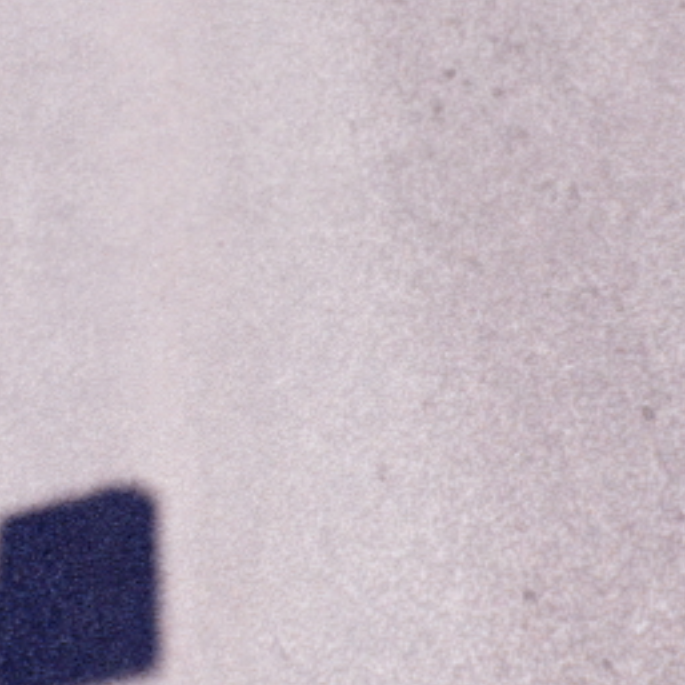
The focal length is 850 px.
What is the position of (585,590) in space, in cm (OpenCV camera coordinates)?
(78, 80, 287)

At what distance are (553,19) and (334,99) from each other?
3.68ft

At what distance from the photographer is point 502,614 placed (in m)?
2.90

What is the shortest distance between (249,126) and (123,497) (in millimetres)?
1981

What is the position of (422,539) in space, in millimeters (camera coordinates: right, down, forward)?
(276, 690, 3093)

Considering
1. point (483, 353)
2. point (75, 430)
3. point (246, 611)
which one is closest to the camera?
point (246, 611)

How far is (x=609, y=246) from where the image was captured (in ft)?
11.2

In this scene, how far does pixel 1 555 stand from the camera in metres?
3.56

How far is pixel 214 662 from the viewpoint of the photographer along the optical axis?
310cm

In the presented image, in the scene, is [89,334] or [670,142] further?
[89,334]

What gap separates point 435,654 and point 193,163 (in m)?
2.65

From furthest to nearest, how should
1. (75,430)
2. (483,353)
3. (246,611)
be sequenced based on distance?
(75,430) → (483,353) → (246,611)

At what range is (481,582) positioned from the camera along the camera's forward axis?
2970 millimetres

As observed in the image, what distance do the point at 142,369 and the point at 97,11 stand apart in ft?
8.96

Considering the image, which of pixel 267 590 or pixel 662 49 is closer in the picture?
pixel 267 590

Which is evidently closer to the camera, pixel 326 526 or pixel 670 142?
pixel 326 526

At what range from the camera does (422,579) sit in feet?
9.94

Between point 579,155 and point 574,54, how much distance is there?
0.61m

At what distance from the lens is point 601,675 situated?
2.74m

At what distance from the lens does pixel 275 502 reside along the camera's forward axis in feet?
10.9

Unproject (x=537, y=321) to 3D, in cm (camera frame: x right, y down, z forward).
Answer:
(75, -9, 336)

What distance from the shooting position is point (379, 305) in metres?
3.60

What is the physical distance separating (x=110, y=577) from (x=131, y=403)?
2.44 ft
